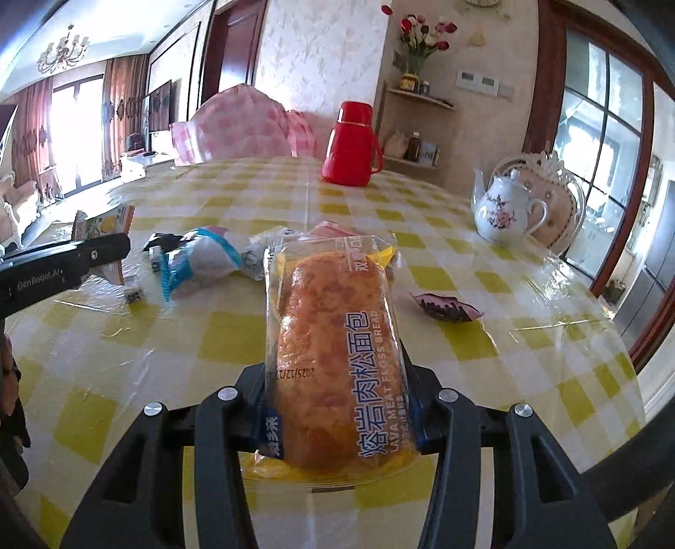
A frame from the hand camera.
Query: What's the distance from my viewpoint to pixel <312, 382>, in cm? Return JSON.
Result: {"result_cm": 8.2}
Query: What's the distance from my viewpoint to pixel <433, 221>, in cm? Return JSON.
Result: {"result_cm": 53.6}
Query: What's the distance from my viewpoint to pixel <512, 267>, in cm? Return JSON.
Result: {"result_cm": 41.4}
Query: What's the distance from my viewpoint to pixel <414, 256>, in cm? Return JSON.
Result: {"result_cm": 37.8}
